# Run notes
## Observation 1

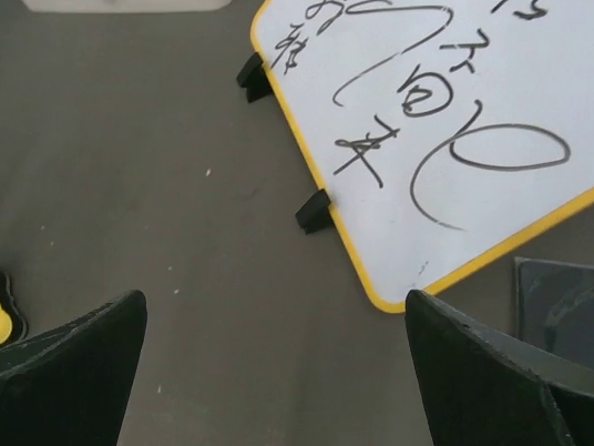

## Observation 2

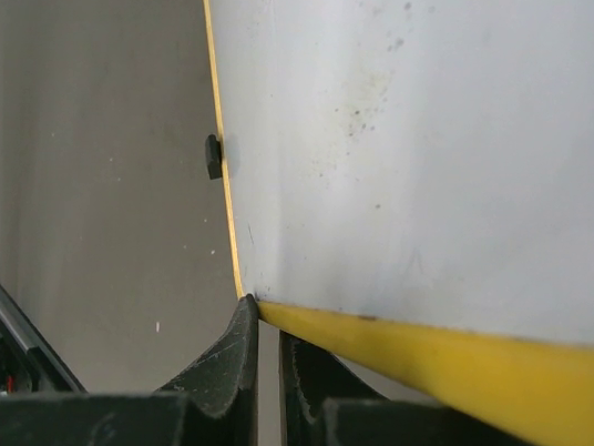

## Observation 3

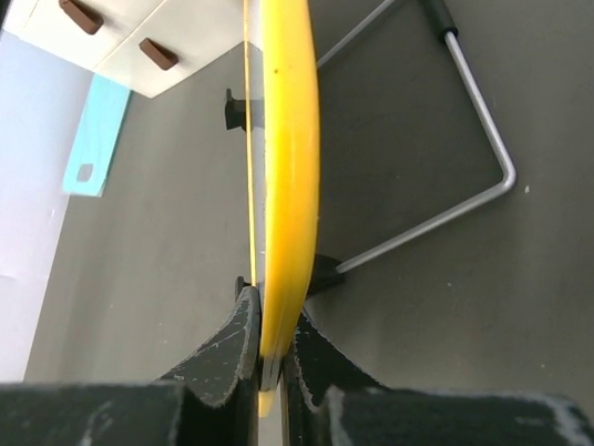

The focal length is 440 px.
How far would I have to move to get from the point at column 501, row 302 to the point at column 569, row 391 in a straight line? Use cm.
4.0
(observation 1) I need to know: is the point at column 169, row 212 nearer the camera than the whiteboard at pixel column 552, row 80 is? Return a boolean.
false
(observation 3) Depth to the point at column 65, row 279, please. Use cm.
64.9
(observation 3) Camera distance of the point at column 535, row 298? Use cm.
17.2
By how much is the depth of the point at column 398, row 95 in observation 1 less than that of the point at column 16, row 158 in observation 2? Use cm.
23.2
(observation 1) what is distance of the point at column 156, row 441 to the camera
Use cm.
28.3
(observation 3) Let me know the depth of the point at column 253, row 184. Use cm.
33.9
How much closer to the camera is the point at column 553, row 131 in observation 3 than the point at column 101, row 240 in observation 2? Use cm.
19.0
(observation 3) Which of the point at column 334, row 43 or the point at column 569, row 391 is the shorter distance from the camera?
point at column 569, row 391
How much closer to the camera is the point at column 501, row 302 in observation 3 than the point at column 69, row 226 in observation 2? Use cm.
24.0
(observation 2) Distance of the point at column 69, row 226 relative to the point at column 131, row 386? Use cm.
17.2
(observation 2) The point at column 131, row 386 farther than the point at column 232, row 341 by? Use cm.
25.3
